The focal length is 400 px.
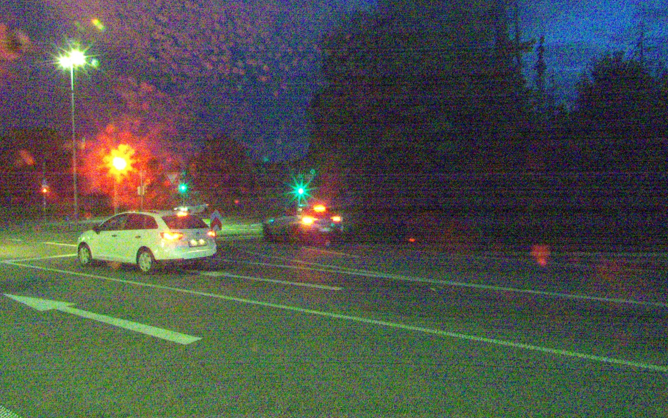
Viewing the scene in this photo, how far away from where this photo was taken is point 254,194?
231 feet

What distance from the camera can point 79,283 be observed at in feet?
25.3

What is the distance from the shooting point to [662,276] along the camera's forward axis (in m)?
9.60

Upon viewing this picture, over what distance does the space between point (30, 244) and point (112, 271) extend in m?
9.09

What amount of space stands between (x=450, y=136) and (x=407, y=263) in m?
9.95

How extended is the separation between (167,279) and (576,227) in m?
14.6

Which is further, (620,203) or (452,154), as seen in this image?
(452,154)

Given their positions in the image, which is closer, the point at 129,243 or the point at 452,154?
the point at 129,243

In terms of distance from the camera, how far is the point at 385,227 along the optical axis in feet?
70.9

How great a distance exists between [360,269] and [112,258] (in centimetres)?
607

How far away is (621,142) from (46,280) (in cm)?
1996

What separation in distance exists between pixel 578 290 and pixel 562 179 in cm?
938

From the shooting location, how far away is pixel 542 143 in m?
16.8

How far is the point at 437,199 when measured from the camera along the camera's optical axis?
789 inches

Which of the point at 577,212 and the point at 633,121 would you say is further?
the point at 577,212

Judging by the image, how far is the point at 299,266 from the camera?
34.0 feet

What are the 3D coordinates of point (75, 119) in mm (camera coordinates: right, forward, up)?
(-16412, 24365, 5468)

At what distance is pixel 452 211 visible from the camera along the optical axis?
735 inches

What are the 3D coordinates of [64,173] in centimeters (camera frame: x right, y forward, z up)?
(-3524, 5028, 446)

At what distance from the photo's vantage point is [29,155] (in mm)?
46745

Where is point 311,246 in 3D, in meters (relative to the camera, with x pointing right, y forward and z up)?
(-0.91, 15.73, -1.43)

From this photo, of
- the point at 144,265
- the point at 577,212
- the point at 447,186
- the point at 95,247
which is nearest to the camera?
the point at 144,265

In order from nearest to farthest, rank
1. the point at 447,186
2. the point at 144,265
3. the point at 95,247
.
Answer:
the point at 144,265 → the point at 95,247 → the point at 447,186
